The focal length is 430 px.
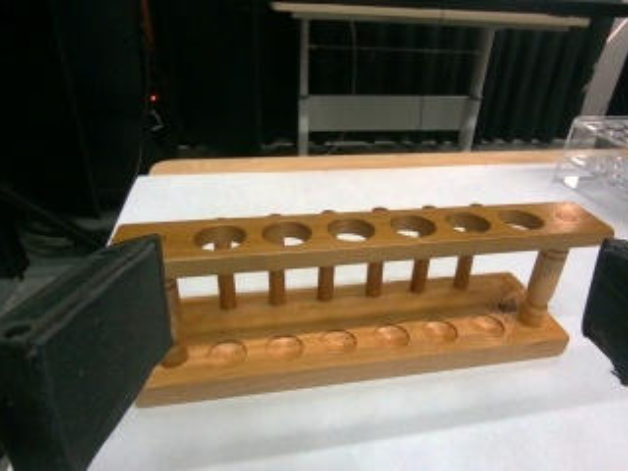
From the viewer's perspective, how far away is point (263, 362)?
22.3 cm

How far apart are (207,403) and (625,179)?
1.353 feet

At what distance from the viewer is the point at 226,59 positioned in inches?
65.03

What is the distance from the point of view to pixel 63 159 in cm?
133.3

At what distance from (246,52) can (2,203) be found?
913mm

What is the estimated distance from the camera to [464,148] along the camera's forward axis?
1.881 m

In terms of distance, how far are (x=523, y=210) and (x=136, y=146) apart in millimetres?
1385

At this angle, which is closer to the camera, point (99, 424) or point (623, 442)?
point (99, 424)

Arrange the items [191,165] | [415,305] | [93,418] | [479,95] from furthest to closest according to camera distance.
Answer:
[479,95]
[191,165]
[415,305]
[93,418]

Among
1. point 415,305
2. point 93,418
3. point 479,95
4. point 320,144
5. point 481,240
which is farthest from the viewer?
point 320,144

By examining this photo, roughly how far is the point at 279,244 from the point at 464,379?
0.132 metres

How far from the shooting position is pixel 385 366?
8.95 inches

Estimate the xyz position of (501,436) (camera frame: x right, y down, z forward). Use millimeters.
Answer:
(92, 98, 202)

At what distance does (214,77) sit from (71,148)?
652mm

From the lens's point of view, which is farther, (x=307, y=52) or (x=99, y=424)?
(x=307, y=52)

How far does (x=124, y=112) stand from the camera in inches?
52.78

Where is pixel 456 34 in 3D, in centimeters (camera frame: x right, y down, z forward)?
(69.1, -97.4, 202.4)

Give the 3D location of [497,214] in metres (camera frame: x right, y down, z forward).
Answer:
(0.095, -0.011, 0.215)

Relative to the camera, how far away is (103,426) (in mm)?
69

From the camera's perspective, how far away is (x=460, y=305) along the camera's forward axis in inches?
10.35

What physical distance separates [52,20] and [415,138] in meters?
1.736

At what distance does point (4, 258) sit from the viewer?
1253 millimetres

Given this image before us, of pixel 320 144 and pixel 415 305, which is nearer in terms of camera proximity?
pixel 415 305
